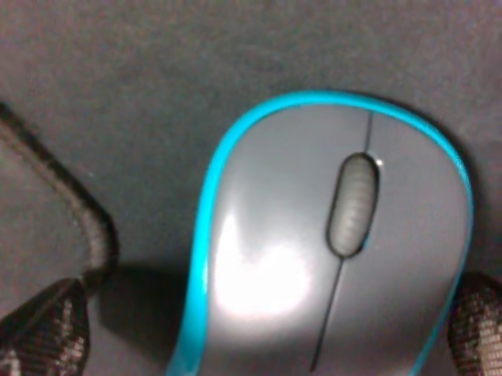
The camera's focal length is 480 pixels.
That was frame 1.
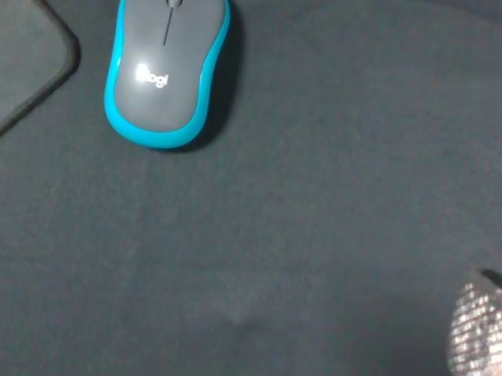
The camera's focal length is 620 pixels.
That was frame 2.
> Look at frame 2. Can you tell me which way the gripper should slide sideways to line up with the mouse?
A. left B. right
A
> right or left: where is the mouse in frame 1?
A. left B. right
B
